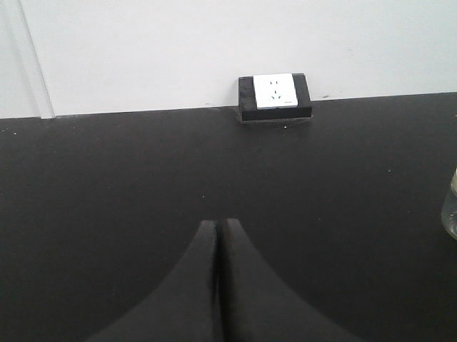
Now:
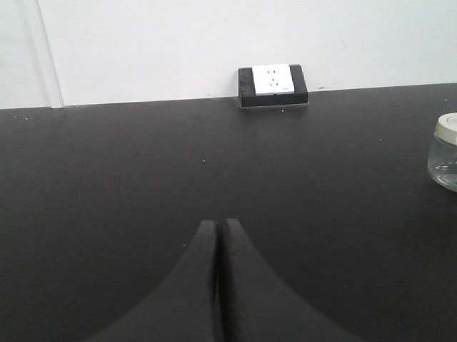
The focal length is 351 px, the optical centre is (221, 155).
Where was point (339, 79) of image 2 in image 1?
[345, 87]
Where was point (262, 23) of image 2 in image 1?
[264, 29]
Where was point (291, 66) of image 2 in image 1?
[295, 75]
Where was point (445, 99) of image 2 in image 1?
[456, 114]
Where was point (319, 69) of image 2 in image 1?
[324, 77]
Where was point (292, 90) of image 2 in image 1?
[295, 104]
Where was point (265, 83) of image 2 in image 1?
[267, 96]
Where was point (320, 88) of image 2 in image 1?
[325, 97]
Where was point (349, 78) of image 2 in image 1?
[355, 87]
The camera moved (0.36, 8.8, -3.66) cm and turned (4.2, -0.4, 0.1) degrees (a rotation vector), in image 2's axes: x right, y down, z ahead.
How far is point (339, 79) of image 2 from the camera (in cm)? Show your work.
Same point in image 1: (345, 87)
Lens distortion: small
With the camera's turn undone = (345, 87) rotated by (-4.2, 0.4, -0.1) degrees = (346, 113)
Parallax in y = 113 - 79 = 34 px
Pixels from centre = 113 - 155 = -42 px
Depth = (focal length * move down - pixels from centre * move ahead) / parallax = (351 * 8.8 - (-42) * (-3.66)) / 34 = (3088.8 - 153.72) / 34 = 2935.08 / 34 = 86.3 cm
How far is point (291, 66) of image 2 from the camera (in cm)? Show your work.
Same point in image 1: (295, 75)
Lens distortion: small
With the camera's turn undone = (295, 75) rotated by (-4.2, 0.4, -0.1) degrees = (296, 101)
Parallax in y = 101 - 66 = 35 px
Pixels from centre = 101 - 155 = -54 px
Depth = (focal length * move down - pixels from centre * move ahead) / parallax = (351 * 8.8 - (-54) * (-3.66)) / 35 = (3088.8 - 197.64) / 35 = 2891.16 / 35 = 82.6 cm
